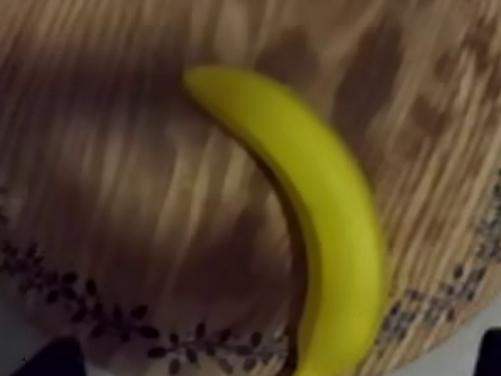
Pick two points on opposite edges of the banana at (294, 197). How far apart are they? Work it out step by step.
Actual size ≈ 14.0 cm
Opposite edges: (262, 76), (341, 375)
Apparent size = √((341 − 262)² + (375 − 76)²) = 309 px
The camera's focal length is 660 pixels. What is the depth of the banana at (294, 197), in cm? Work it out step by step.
Depth = focal length × actual size / apparent size = 660 × 14.0 / 309 = 29.9 cm
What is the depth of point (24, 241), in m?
0.295
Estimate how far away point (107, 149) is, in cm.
30.5
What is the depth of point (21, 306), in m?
0.294
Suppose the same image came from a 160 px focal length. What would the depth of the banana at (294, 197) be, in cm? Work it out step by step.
Depth = focal length × actual size / apparent size = 160 × 14.0 / 309 = 7.2 cm
